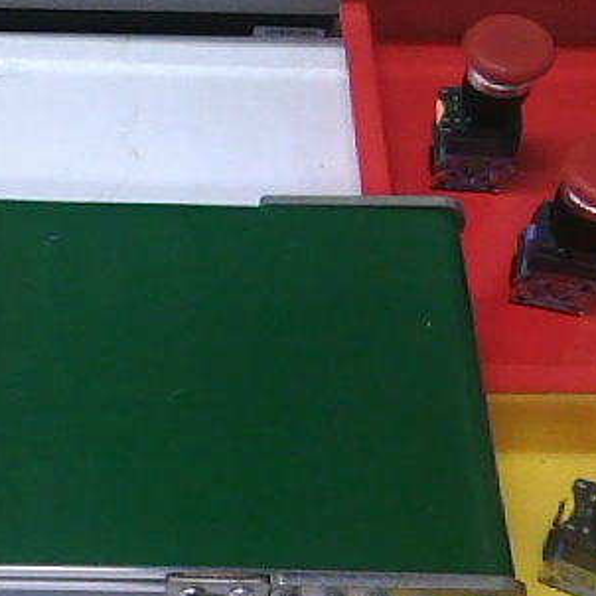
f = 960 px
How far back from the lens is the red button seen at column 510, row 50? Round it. 41 cm
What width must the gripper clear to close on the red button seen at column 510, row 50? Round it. 4 cm
